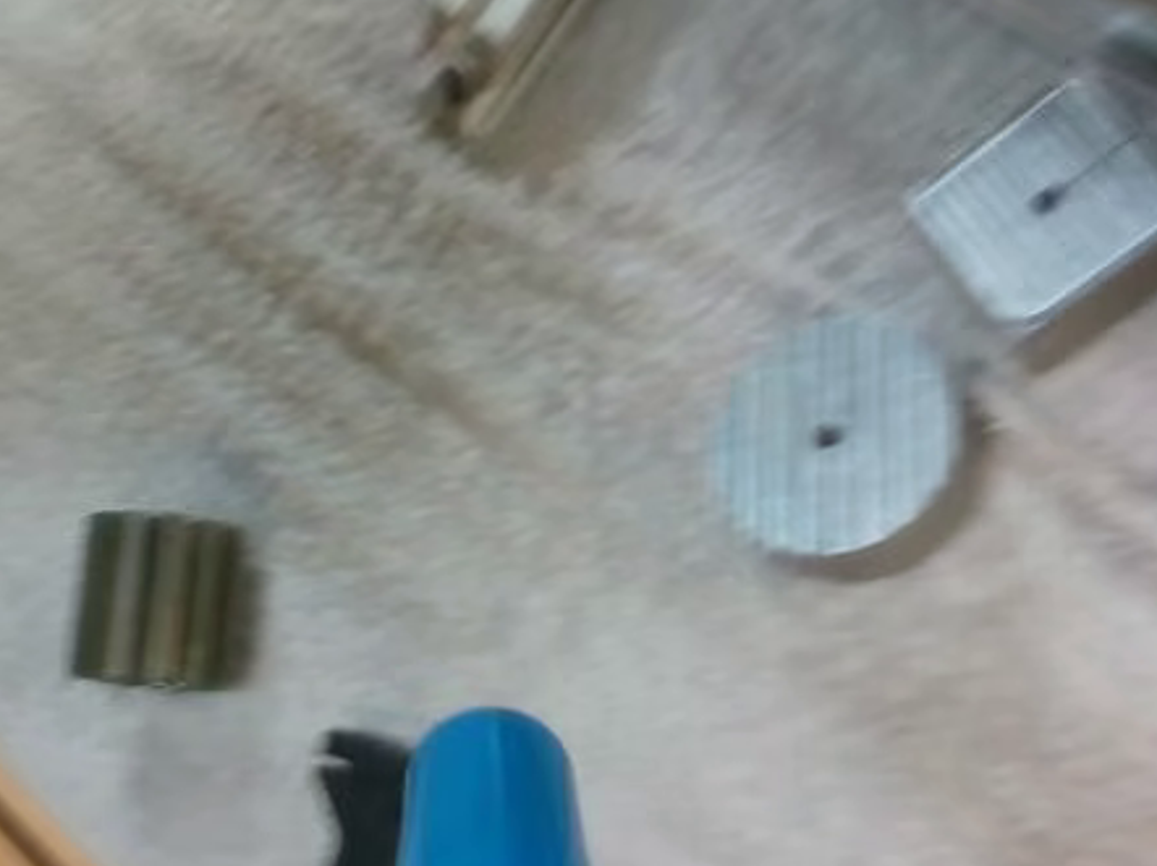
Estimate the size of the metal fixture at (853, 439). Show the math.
Physical span ≈ 4.8 cm
Edge pixels: (715, 439), (964, 439)
Span in the image = 964 - 715 = 249 px
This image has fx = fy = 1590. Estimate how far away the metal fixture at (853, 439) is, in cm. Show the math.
Depth = focal length · physical span / span in the image = 1590 · 4.8 / 249 = 30.7 cm
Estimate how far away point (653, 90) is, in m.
0.38
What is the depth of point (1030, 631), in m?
0.32
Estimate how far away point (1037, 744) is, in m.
0.32
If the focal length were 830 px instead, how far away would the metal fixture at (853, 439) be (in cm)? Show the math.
Depth = focal length · physical span / span in the image = 830 · 4.8 / 249 = 16.0 cm
